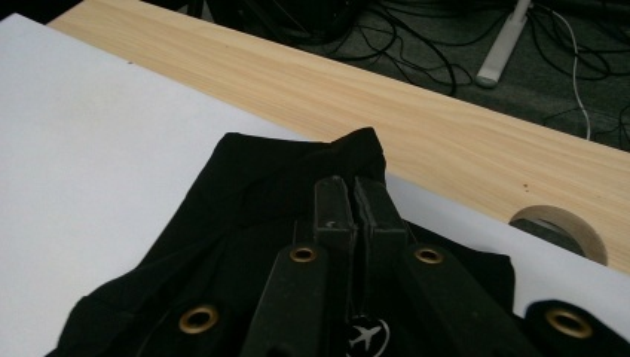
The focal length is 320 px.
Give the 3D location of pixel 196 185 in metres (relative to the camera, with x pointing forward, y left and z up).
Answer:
(0.203, 0.074, -0.004)

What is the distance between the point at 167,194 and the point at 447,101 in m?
0.212

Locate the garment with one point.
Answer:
(245,201)

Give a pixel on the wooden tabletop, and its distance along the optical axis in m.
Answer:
(372, 89), 0.263 m

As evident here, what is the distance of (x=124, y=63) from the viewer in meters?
0.290

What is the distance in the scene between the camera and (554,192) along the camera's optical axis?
19.7 centimetres

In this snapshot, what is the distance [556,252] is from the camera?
0.159m

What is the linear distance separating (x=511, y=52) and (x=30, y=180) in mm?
1388

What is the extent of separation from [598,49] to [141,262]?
151.1 cm

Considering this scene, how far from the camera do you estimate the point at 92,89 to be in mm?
275

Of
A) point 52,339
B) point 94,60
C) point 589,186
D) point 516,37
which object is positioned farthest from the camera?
point 516,37

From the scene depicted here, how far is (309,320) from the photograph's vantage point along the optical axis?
0.174ft

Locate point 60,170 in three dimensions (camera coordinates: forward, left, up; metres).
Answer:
(0.231, 0.184, 0.006)

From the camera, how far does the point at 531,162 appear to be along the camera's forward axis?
0.210 meters

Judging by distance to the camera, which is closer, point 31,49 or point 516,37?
point 31,49

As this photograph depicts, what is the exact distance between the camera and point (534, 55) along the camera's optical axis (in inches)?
45.06

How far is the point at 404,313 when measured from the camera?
0.069 meters

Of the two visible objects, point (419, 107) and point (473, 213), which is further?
point (419, 107)

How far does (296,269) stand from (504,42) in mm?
1394
